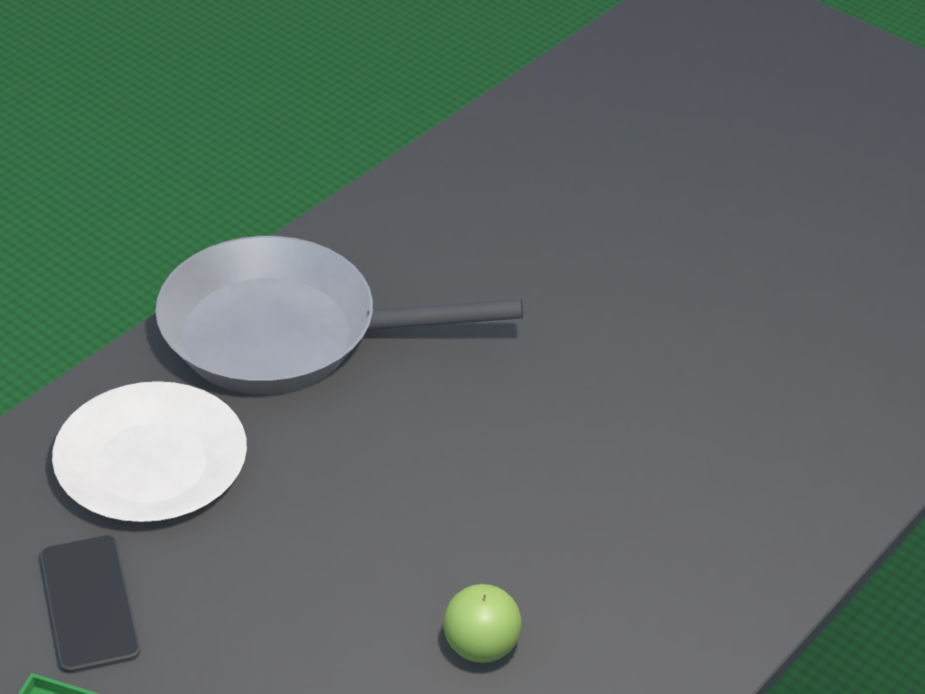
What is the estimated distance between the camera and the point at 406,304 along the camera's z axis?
212.4 cm

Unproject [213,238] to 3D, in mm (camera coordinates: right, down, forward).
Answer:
(-477, -209, 3530)

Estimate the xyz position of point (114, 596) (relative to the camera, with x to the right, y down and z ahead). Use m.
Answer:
(-0.338, 0.242, 1.787)

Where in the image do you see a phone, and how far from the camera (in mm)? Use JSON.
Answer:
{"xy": [89, 604], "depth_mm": 1780}

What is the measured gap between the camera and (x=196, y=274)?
210.5 cm

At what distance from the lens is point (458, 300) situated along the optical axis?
2134 millimetres

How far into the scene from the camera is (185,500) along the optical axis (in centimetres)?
187.9

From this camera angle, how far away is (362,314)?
81.24 inches

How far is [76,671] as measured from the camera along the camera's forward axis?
1.73m

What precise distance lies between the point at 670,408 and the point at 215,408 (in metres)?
0.49

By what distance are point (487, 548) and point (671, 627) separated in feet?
0.66

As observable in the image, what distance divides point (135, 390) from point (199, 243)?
61.72 inches

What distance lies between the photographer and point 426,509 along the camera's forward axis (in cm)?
189.7

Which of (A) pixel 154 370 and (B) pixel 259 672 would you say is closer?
(B) pixel 259 672

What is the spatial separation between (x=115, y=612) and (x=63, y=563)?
8.3cm

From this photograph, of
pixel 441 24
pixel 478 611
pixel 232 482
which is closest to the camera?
pixel 478 611

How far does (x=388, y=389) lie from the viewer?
202.3 cm
